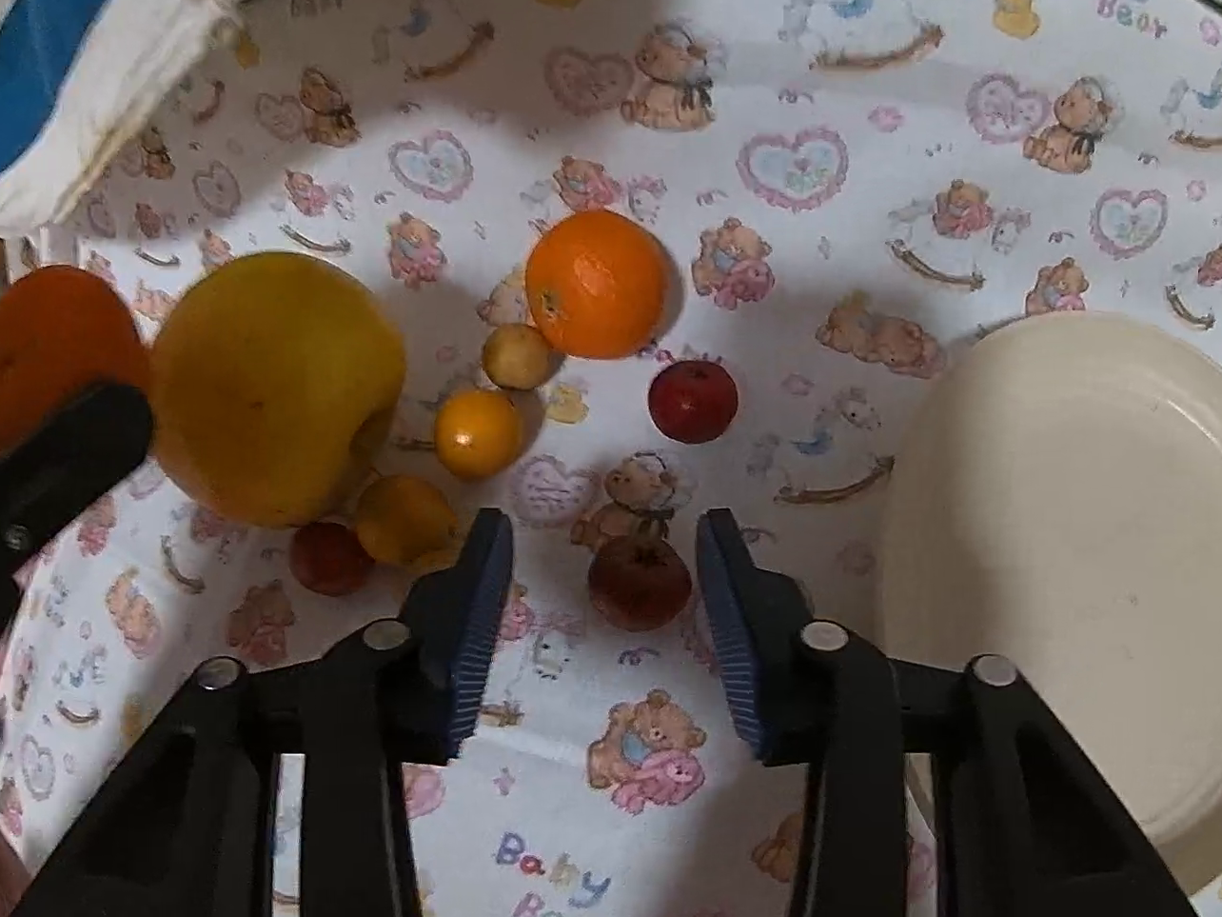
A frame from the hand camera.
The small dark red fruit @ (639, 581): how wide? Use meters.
0.025m.

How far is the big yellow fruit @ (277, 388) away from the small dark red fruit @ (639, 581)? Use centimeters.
10.4cm.

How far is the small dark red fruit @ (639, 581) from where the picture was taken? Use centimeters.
13.8cm.

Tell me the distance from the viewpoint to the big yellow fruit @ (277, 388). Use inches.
5.2in.

